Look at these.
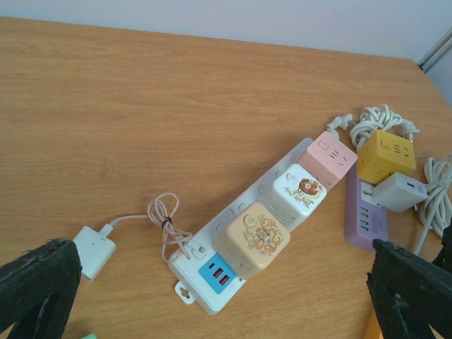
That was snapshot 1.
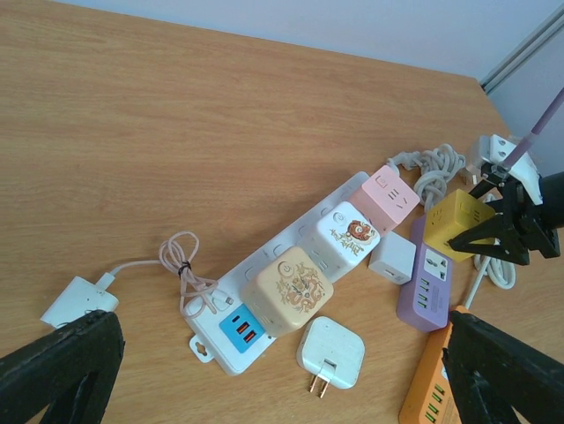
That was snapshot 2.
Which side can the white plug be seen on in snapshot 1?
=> right
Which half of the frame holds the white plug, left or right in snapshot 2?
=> left
